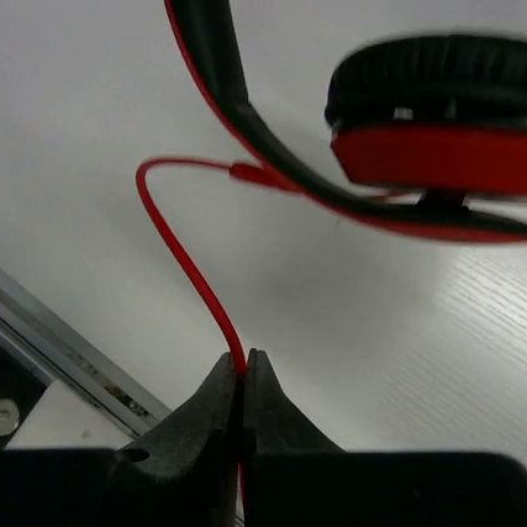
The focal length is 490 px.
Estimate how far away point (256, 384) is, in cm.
11.2
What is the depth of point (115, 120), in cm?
41.4
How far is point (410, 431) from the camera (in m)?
0.333
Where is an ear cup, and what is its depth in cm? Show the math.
Position in the image: (480, 77)
Opposite edges: (466, 34), (466, 118)
Apparent size = 118 - 34 = 84 px
Physical size ≈ 2.2 cm
Distance from the camera = focal length * physical size / apparent size = 490 * 2.2 / 84 = 12.8 cm
